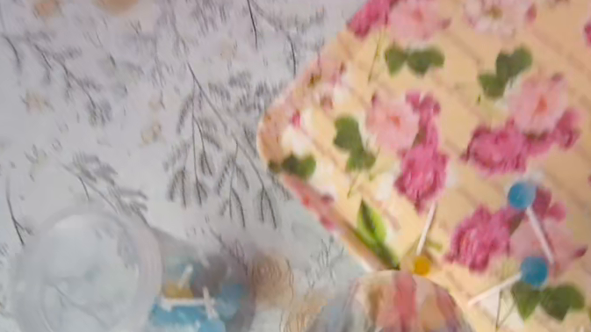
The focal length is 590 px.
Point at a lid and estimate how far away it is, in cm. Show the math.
Location: (89, 264)
Opposite edges: (15, 264), (156, 299)
Apparent span = sqrt((156 - 15)^2 + (299 - 264)^2) = 145 px
Physical span: about 5.9 cm
Depth = focal length * physical span / apparent span = 590 * 5.9 / 145 = 24.0 cm
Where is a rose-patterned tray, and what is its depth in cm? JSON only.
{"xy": [464, 96], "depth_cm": 34.7}
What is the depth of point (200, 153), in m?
0.368
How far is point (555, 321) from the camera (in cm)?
30.7
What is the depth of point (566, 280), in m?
0.311
